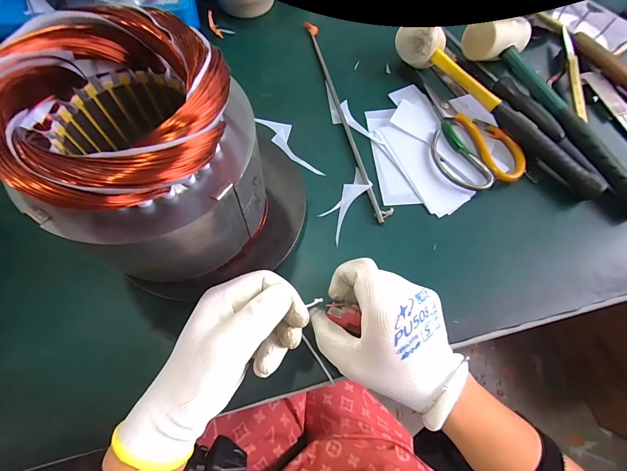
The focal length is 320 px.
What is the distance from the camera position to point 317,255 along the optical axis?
31.8 cm

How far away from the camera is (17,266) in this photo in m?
0.308

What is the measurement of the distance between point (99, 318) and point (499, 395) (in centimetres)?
110.8

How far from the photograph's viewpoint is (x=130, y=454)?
0.209m

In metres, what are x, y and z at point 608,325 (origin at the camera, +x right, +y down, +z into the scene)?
(0.751, 0.229, 0.815)

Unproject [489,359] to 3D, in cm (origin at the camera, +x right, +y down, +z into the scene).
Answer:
(55.3, 38.8, 100.3)

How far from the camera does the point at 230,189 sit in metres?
0.197

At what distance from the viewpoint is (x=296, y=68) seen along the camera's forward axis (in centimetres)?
42.7

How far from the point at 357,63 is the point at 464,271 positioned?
0.984 ft

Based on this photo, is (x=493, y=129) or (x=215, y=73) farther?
(x=493, y=129)

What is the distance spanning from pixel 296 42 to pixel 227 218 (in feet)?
1.138

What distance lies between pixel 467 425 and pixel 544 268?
0.633 ft

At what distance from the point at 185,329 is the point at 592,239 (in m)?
0.415

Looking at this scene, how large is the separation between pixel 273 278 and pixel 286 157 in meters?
0.172

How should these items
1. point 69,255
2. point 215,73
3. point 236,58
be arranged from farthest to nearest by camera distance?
point 236,58 → point 69,255 → point 215,73

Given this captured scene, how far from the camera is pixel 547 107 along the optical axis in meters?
0.368

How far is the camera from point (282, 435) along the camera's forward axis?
1.290 ft

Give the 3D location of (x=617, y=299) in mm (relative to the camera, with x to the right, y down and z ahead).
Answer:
(288, 61, 303)

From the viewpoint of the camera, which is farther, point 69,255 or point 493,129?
point 493,129

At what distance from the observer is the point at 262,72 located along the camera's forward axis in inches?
16.69

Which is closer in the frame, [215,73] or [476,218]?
[215,73]

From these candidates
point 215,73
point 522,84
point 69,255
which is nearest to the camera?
point 215,73

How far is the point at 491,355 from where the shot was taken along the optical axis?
1008 mm
